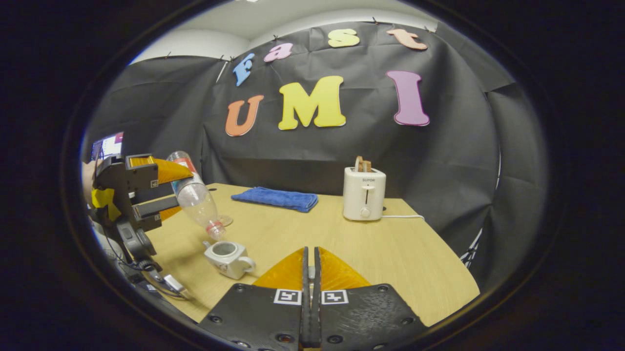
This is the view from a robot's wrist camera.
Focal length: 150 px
> Would pushing the teapot away from the white boxy toaster send it rightward in this image?
no
> Between the teapot and the white boxy toaster, which would min() with key set to pixel x return, the teapot or the white boxy toaster?
the teapot
> If the image were displayed upside down on a monitor, which of the white boxy toaster or the teapot would a viewer see further up the screen?
the teapot
